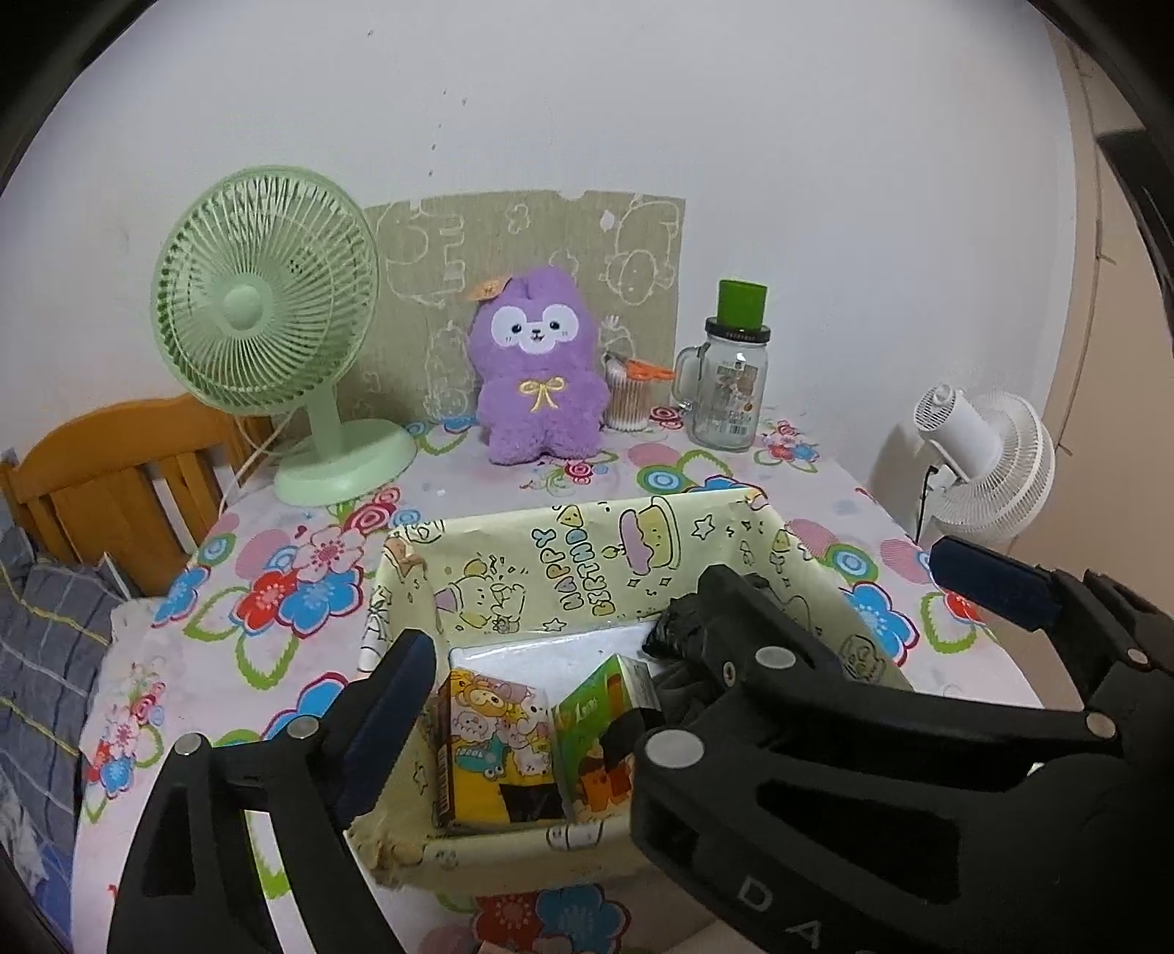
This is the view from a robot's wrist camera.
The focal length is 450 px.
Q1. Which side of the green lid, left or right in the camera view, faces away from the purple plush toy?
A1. Right.

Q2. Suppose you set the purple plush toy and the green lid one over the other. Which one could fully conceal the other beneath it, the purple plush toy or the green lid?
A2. The purple plush toy.

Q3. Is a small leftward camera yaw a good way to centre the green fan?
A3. Yes.

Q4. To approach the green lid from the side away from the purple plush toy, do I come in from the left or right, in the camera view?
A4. Right.

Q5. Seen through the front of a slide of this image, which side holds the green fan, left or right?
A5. Left.

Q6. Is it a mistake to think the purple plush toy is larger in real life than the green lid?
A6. No.

